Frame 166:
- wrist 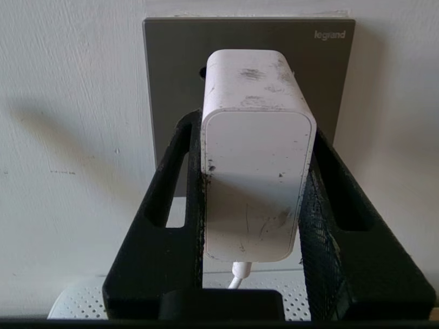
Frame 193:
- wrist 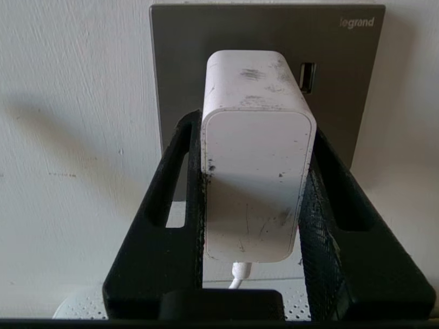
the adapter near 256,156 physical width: 3 cm.
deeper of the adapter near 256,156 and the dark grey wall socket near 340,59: The dark grey wall socket.
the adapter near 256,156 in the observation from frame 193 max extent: 7 cm.
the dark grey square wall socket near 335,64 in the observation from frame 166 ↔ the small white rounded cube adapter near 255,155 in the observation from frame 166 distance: 8 cm.
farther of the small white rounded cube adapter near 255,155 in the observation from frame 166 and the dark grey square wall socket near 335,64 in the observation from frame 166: The dark grey square wall socket.
